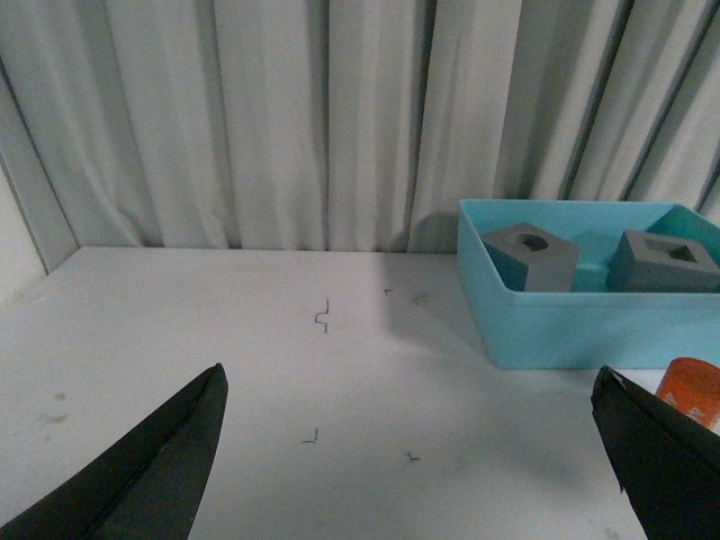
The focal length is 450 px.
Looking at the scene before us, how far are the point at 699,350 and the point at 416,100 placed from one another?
0.421 metres

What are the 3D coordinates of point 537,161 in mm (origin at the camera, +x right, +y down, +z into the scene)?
(243, -158, 613)

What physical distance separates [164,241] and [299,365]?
346mm

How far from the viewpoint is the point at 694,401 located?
1.143 feet

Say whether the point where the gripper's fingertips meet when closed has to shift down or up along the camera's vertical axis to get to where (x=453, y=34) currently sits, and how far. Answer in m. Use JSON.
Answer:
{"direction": "up", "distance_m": 0.293}

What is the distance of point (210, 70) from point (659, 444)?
1.937ft

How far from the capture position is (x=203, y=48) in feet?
1.730

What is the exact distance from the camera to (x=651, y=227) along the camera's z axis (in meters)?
0.636

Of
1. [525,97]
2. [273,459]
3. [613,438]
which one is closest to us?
[613,438]

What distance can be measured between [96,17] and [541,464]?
0.664 meters

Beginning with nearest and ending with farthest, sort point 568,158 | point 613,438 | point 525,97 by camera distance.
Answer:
point 613,438, point 525,97, point 568,158

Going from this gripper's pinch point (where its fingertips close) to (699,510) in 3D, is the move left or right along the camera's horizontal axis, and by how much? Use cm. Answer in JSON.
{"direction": "right", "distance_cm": 4.6}

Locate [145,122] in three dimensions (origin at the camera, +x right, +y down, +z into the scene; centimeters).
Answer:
(-27.1, -19.6, 56.5)

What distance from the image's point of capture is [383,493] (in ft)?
1.167

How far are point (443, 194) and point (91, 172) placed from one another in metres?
0.486

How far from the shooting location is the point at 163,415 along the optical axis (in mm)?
81

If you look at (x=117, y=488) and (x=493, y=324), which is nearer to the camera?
(x=117, y=488)

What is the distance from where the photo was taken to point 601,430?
9.7 cm

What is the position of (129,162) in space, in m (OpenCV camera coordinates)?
(-0.318, -0.158, 0.617)

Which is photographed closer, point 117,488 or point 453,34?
point 117,488

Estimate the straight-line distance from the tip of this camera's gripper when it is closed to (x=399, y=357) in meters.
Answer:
0.401

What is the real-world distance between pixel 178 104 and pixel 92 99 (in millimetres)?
115

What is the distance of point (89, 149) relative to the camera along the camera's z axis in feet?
1.950

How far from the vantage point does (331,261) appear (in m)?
0.669

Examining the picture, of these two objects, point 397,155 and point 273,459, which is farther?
point 397,155

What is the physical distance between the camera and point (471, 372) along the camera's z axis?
1.553ft

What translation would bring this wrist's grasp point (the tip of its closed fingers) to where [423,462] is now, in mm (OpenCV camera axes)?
(45, 136, 277)
